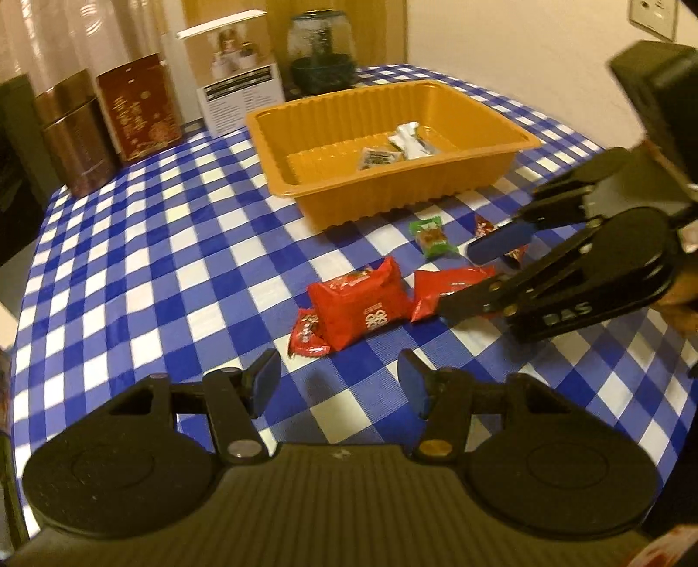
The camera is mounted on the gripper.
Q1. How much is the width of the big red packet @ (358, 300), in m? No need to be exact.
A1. 0.04 m

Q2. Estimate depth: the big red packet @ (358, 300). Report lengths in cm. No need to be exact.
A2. 20 cm

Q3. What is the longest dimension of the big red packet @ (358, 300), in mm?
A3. 62 mm

